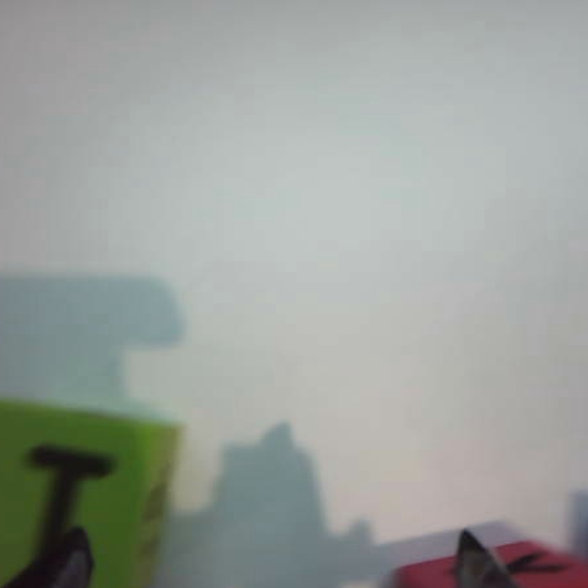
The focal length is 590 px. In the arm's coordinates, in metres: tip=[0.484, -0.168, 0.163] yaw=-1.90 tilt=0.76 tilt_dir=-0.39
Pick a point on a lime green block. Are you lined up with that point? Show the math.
Lime green block: pixel (28, 454)
Spot straight below the gripper: (278, 507)
Offset right in the image ≈ -0.066 m
Offset up in the image ≈ 0.016 m
Image right, in the arm's axes = (cos(yaw), sin(yaw)) = (cos(-1.90), sin(-1.90)) = (-0.323, -0.946)
Image up, in the arm's axes = (-sin(yaw), cos(yaw)) = (0.946, -0.323)
Move = offset right × image right + offset up × image up = -0.066 × (-0.323, -0.946) + 0.016 × (0.946, -0.323) = (0.036, 0.057) m
New position = tip + move = (0.484, -0.168) + (0.036, 0.057) = (0.520, -0.111) m
Length of the move = √(0.036² + 0.057²) = 0.067 m
Lined up (within 0.02 m)? 0.067 ≥ 0.02, so no
